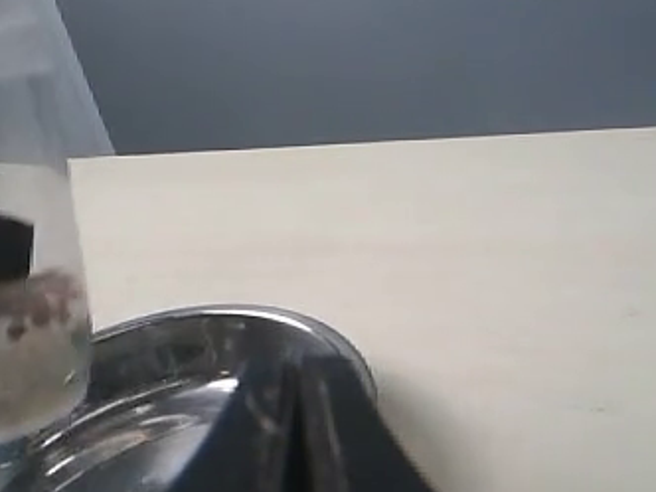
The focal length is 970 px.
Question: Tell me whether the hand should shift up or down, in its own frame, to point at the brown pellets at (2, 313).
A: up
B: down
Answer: B: down

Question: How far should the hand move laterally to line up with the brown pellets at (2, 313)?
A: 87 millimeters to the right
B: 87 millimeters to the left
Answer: B: 87 millimeters to the left

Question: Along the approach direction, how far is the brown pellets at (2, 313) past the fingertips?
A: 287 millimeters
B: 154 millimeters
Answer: B: 154 millimeters

